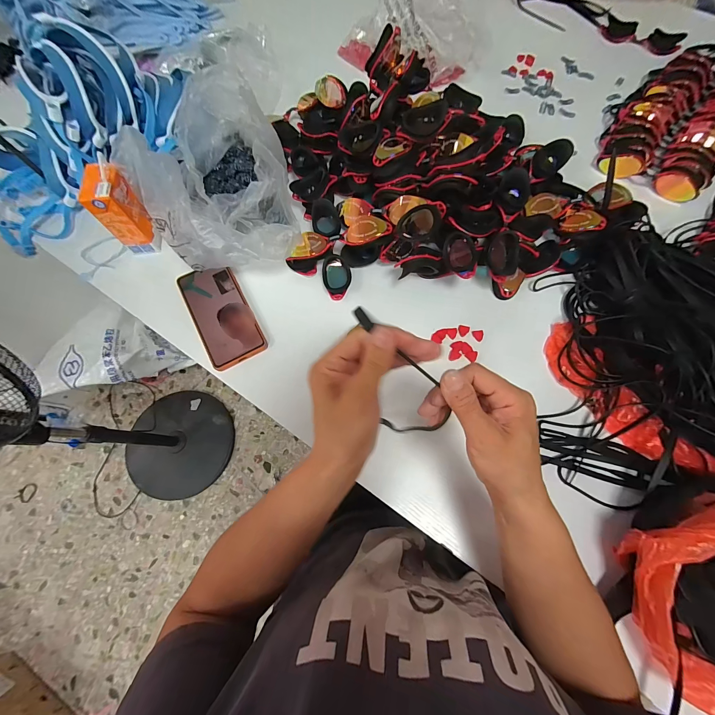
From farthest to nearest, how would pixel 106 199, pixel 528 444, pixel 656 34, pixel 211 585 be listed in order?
pixel 656 34
pixel 106 199
pixel 211 585
pixel 528 444

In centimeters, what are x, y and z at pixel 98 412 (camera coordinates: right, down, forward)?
(-100.1, 21.2, 121.2)

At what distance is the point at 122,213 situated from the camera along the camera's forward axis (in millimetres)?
422

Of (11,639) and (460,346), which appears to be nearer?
(460,346)

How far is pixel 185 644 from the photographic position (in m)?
0.235

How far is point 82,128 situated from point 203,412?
0.899 metres

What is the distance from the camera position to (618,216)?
462 mm

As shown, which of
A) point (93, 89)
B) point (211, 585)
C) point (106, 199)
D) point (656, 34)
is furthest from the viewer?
point (656, 34)

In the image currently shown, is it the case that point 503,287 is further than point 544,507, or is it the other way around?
point 503,287

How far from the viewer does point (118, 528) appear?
107.2 centimetres

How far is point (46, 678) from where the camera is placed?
0.947 m

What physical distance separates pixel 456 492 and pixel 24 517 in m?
1.512

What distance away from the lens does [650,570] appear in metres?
0.304

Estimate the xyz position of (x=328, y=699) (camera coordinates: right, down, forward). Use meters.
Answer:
(-0.016, 0.185, 0.169)

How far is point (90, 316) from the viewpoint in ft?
3.110

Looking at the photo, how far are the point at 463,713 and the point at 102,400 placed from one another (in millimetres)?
1491

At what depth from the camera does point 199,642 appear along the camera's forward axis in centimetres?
23.9

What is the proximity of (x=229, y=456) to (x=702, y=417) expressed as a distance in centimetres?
119.6

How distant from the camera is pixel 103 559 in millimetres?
1047

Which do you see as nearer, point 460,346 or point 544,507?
point 544,507

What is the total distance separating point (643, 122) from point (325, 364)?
720 mm

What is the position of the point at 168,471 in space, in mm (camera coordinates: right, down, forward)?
(-668, 403, 1106)

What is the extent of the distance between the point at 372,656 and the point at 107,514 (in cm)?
133.9
